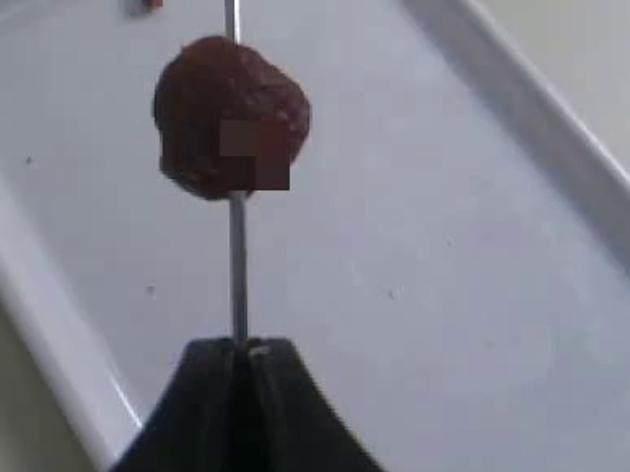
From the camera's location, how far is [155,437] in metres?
0.09

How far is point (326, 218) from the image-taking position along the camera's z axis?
0.26 meters

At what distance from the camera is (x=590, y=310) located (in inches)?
10.71

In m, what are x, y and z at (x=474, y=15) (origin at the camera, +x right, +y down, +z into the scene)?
(0.058, -0.081, 0.296)

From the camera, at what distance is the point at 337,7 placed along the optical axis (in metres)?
0.29

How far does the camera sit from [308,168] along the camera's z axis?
0.882 feet

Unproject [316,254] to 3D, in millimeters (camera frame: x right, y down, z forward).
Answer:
(0, 6, 259)

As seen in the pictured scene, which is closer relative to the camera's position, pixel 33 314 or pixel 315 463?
pixel 315 463

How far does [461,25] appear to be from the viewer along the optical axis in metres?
0.30

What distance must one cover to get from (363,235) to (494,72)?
82mm

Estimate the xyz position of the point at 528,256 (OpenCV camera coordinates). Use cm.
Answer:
(6.9, 0.6, 27.4)

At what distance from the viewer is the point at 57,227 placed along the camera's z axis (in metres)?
0.24

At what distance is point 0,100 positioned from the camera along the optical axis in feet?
0.84

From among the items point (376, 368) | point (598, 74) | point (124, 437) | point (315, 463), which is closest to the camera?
point (315, 463)

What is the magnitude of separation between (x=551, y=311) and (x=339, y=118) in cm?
9.3

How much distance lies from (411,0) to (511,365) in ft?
0.44

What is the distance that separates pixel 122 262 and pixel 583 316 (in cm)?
14.8

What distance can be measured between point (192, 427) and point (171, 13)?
21.7cm

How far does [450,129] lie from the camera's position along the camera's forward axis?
0.28m

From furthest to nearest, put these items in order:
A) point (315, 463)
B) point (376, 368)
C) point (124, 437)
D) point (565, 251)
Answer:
1. point (565, 251)
2. point (376, 368)
3. point (124, 437)
4. point (315, 463)

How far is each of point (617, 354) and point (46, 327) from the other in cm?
17.8

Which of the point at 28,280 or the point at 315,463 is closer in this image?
the point at 315,463

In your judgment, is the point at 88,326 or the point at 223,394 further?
the point at 88,326
